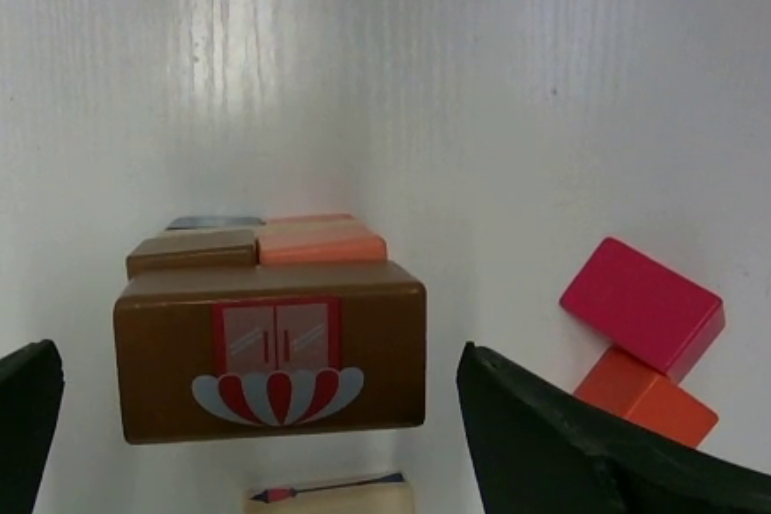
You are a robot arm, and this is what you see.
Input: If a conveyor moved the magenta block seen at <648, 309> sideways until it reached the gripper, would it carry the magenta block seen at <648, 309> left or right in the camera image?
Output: left
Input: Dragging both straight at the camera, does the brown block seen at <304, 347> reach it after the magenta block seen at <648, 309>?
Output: no
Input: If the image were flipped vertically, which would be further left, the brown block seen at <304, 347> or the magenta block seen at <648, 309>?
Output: the brown block
